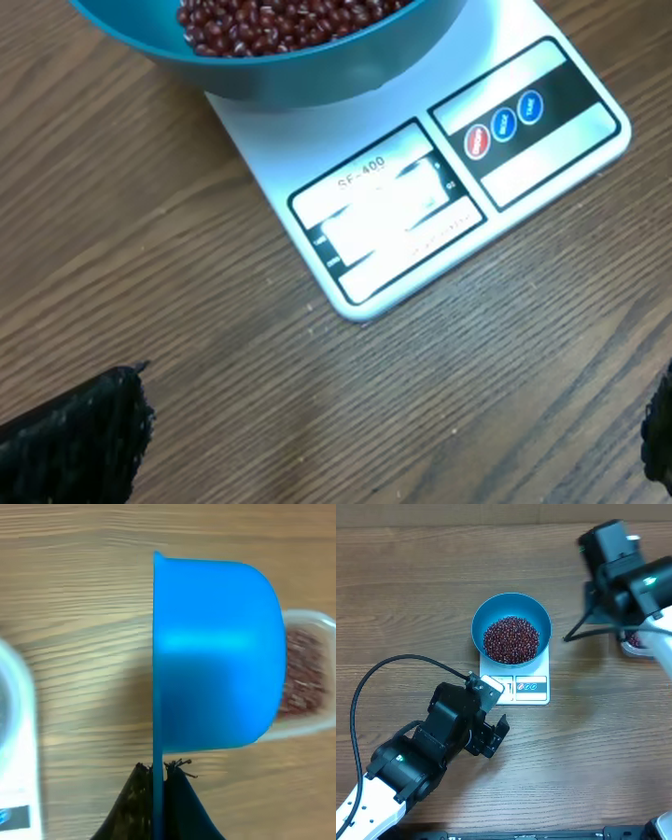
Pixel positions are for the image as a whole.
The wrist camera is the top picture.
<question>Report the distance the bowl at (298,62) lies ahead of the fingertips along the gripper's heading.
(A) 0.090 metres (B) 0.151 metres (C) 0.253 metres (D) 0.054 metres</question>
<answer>A</answer>
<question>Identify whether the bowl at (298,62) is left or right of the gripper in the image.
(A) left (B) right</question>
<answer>A</answer>
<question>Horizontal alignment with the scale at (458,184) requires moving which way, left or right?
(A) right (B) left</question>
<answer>A</answer>
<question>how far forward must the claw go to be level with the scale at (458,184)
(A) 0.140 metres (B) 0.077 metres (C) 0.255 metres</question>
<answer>A</answer>
